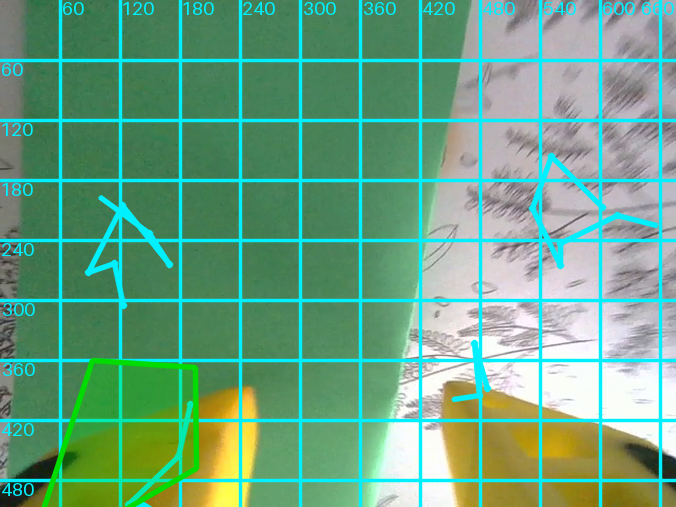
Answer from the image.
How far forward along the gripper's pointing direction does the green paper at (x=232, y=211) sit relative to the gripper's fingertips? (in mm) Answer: 32 millimeters
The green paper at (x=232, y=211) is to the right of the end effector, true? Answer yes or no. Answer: no
